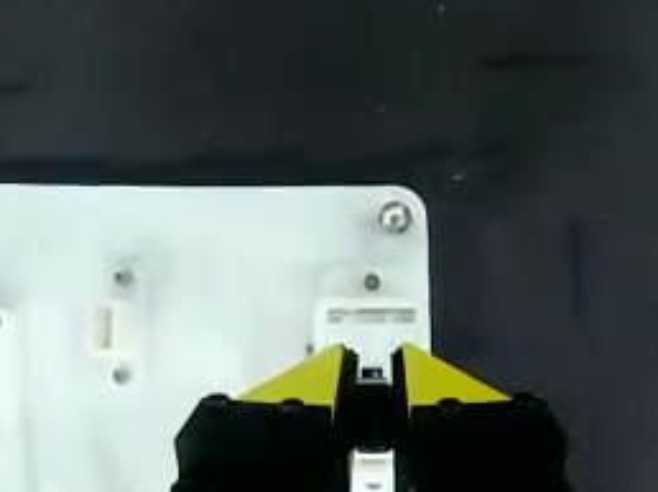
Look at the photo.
<question>What's the camera's distance to point (529, 284) (centimetres)?</question>
<answer>15.7 centimeters</answer>
<question>Using depth, how far is the corner socket block near (368, 322) from point (47, 289) (centimetres)?</question>
<answer>11.2 centimeters</answer>
<question>what depth is the corner socket block near (368, 322) at
Use centimetres.</question>
<answer>13.6 centimeters</answer>
<question>Is point (192, 118) in excess of 8 centimeters from the lens? (yes/no)</question>
<answer>yes</answer>
<question>So how far away from us is point (337, 388) in this picture (centimetres)?</question>
<answer>9.3 centimeters</answer>
<question>Not the pixel distance, the real one: how far is point (470, 350) from point (529, 284) (centimetres)?</question>
<answer>2.7 centimeters</answer>
